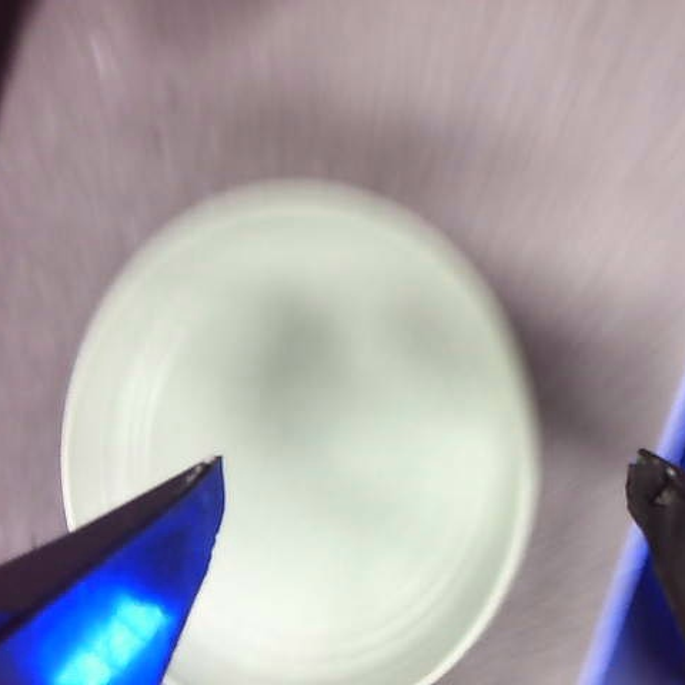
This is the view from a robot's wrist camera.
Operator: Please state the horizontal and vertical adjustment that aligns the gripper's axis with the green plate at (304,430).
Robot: It's 5.3 cm to the left and 5.8 cm down in the gripper's frame.
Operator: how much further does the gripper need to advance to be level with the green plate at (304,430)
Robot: About 12.7 cm.
